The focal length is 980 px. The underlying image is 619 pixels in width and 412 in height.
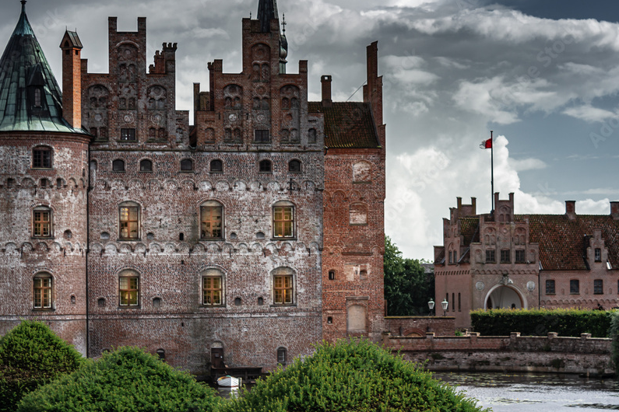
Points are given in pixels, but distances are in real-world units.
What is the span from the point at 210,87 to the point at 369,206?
34.3 ft

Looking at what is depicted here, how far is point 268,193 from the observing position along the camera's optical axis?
159 feet

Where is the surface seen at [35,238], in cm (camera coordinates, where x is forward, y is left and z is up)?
(4481, 1245, -147)

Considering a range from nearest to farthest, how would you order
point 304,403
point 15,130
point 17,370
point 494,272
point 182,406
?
point 304,403
point 182,406
point 17,370
point 15,130
point 494,272

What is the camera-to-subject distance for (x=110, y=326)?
46.8 m

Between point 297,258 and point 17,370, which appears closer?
point 17,370

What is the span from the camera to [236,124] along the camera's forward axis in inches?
1912

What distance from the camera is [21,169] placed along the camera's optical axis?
147ft

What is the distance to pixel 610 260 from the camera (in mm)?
76217

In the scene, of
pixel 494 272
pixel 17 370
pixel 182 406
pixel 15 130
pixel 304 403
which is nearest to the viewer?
pixel 304 403

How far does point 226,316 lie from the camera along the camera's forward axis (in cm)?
4778

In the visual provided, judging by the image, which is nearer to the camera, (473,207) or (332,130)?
(332,130)

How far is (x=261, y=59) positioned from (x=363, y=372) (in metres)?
38.0

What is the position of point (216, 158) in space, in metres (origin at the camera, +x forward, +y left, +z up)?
(48.22, 4.57, 2.34)

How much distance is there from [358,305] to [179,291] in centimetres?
1035

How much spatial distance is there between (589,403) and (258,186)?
18.6 m

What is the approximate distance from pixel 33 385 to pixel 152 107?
28.2 metres

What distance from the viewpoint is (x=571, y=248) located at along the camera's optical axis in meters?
75.9

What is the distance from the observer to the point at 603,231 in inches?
3068

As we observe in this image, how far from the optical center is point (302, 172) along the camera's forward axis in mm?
48720

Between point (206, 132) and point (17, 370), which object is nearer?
point (17, 370)

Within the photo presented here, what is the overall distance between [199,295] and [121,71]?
11.4 meters

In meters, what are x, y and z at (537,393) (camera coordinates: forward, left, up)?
(43.74, -10.20, -8.41)
